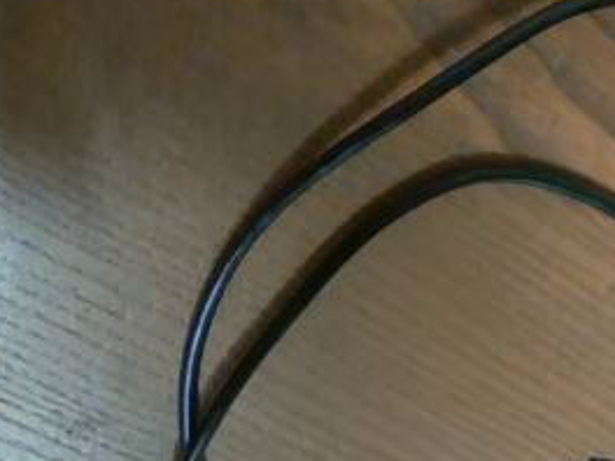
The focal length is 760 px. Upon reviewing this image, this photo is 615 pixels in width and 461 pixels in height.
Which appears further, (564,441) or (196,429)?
(564,441)

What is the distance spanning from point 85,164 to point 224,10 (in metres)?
0.05

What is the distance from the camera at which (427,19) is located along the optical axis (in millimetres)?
178

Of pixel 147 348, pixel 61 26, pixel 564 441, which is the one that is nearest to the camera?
pixel 61 26

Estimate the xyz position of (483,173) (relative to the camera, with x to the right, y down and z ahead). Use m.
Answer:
(0.042, -0.014, 0.192)

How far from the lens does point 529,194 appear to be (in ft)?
0.65

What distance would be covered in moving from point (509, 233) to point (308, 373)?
0.06m

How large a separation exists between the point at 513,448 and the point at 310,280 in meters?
0.08

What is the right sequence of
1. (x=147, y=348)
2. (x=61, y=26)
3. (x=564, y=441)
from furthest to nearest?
(x=564, y=441) → (x=147, y=348) → (x=61, y=26)

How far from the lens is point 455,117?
0.19 metres

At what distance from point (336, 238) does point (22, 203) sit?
7.5 centimetres

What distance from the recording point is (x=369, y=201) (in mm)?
187

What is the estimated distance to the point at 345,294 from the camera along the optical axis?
0.19 metres

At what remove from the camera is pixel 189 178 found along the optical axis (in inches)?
6.80

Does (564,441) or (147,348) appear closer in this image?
(147,348)

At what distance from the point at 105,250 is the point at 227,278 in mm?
30

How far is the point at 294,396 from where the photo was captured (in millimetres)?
197

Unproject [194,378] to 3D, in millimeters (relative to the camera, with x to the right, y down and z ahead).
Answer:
(-29, 37, 187)

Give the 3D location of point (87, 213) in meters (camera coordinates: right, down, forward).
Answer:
(-0.051, -0.004, 0.168)

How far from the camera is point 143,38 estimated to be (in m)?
0.16

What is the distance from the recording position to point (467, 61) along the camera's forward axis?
182 mm

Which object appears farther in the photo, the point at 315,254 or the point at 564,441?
the point at 564,441

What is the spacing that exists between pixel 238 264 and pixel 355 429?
2.29 inches
